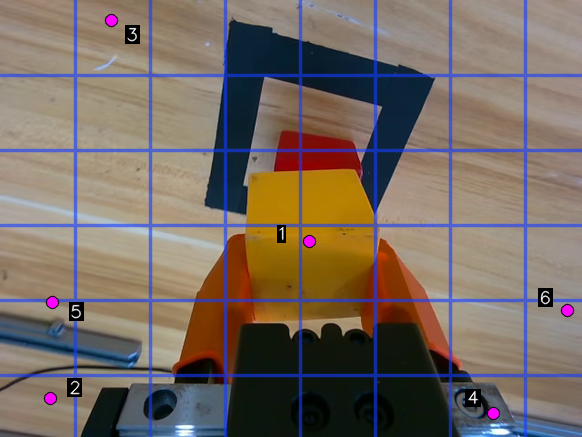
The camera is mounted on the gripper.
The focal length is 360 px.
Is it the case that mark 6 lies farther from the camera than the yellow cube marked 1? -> yes
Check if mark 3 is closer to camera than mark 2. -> yes
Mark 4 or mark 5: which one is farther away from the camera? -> mark 5
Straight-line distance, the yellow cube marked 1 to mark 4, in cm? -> ~6.3 centimeters
